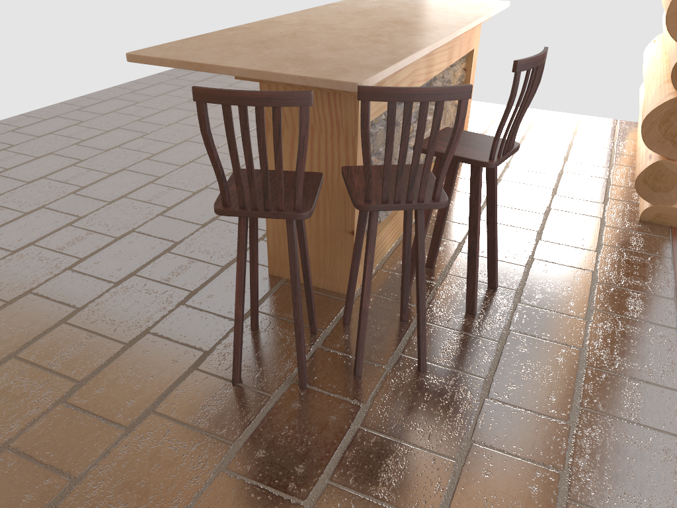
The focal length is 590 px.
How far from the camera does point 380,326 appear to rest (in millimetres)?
3018

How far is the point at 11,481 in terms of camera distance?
2.15m

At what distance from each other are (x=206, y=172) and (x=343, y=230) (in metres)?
2.10

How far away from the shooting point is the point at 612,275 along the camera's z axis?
3.50 meters

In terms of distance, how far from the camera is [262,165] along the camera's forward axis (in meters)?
2.09

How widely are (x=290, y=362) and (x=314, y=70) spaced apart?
1324 mm

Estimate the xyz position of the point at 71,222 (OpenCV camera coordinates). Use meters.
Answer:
(-1.81, -0.21, 3.97)

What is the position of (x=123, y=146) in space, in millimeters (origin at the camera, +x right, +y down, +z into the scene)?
(-1941, -972, 5303)

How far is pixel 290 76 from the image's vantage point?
2423 millimetres

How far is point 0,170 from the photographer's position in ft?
15.6

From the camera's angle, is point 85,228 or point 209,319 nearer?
point 209,319

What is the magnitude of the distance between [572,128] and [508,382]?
4170 millimetres

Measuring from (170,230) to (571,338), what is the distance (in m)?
2.54

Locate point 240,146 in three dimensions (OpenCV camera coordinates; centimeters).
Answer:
(-90, -98, 536)

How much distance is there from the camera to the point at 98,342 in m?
2.86

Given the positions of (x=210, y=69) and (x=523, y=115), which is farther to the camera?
(x=523, y=115)

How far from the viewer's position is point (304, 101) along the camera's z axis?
1946 mm

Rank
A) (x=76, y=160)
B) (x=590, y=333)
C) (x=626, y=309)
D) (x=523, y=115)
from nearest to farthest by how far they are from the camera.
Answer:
(x=523, y=115)
(x=590, y=333)
(x=626, y=309)
(x=76, y=160)

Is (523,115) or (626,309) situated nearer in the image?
(523,115)

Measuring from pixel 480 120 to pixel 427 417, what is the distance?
442 cm

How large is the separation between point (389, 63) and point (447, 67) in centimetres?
182

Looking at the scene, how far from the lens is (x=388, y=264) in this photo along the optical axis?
11.7 feet

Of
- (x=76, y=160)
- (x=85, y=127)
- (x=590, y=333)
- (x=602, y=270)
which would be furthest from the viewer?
(x=85, y=127)
